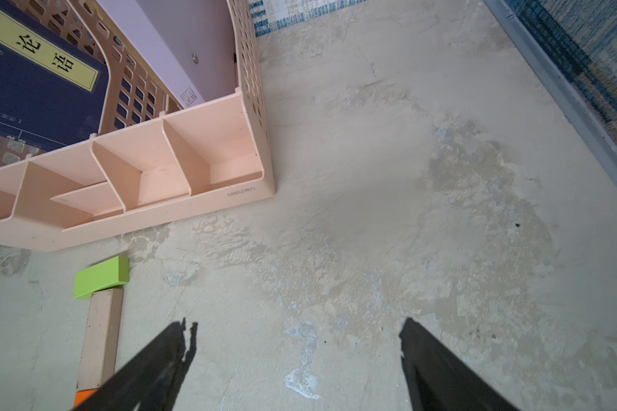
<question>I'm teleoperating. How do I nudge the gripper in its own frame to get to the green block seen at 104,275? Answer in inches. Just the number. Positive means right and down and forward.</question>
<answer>[-9, 4, 6]</answer>
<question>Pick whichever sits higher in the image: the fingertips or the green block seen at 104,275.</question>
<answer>The green block seen at 104,275</answer>
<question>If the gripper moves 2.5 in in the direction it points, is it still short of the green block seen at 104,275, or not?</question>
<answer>Yes</answer>
